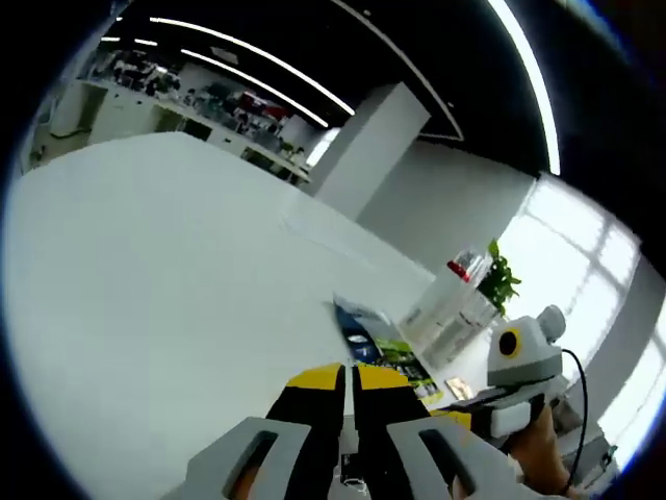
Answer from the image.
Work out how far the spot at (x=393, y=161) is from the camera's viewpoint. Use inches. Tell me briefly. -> Close to 107.8 inches.
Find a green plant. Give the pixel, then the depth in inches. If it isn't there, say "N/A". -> (x=502, y=276), 31.8 inches
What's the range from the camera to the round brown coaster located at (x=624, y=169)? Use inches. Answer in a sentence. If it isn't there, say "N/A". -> N/A
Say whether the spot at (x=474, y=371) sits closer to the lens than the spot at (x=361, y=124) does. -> yes
